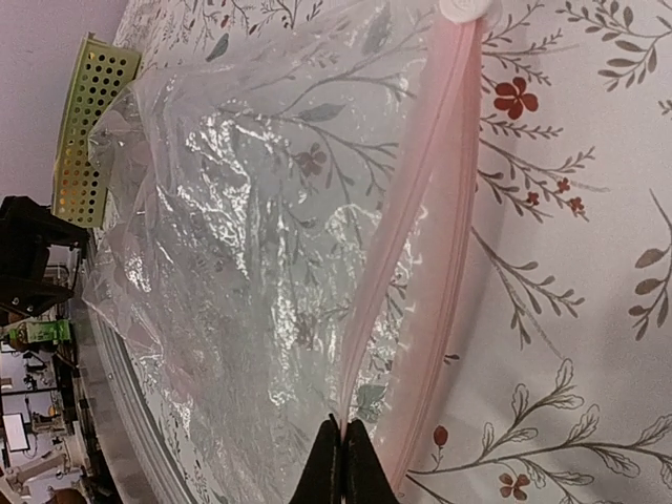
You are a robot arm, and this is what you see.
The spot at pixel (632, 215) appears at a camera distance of 7 centimeters.
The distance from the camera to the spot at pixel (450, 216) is 11 centimeters.
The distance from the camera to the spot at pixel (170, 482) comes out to 31 centimeters.
